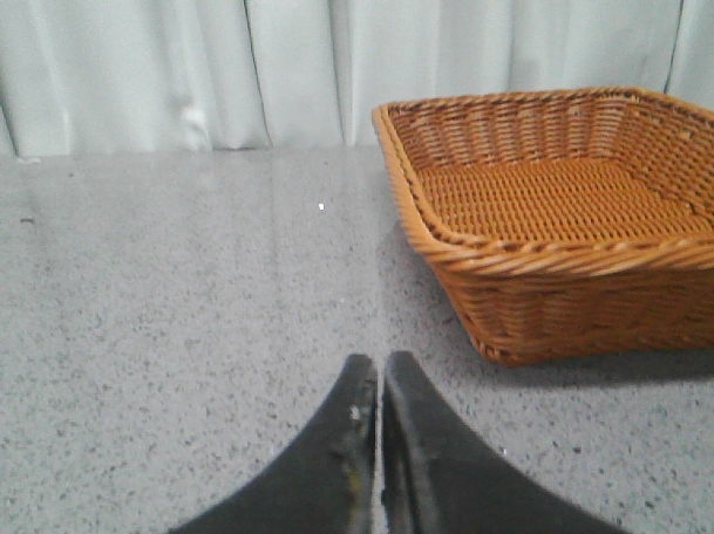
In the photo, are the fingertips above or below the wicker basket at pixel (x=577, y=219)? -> below
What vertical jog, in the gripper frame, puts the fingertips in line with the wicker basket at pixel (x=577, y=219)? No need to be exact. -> down 0.04 meters
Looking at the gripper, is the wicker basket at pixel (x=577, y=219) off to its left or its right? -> right
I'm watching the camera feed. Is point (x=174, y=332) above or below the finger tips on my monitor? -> above
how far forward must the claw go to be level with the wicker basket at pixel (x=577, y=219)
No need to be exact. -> 0.27 meters
